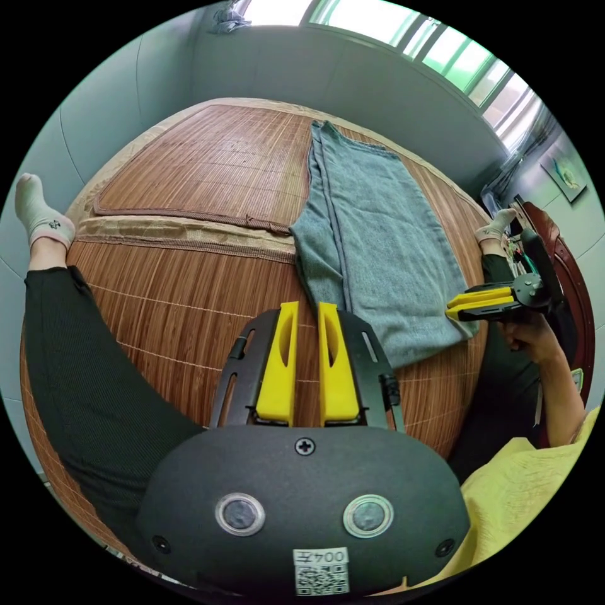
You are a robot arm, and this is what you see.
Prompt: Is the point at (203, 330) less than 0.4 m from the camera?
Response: yes

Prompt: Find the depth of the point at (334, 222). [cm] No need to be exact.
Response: 25 cm

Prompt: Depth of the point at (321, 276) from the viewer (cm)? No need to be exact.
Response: 22 cm

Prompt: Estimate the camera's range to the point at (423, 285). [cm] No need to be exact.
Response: 26 cm

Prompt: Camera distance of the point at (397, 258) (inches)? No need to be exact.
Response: 11 in

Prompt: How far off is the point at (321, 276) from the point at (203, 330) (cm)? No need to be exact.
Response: 16 cm

